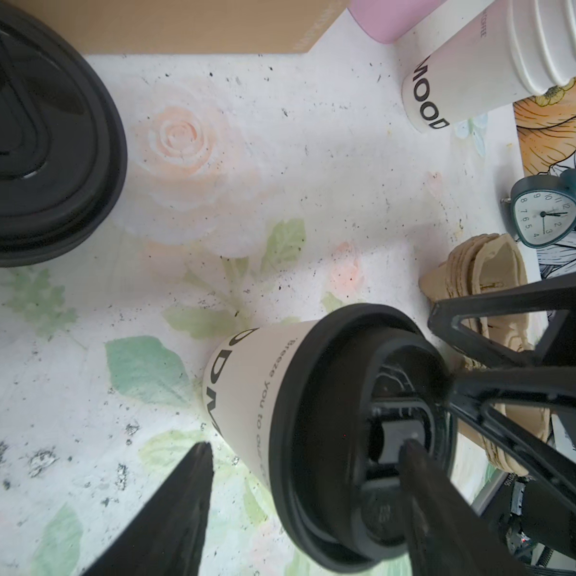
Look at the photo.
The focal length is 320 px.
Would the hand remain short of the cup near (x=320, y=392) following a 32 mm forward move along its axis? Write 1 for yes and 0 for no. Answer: 0
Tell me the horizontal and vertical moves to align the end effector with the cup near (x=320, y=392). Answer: right 4 mm, up 7 mm
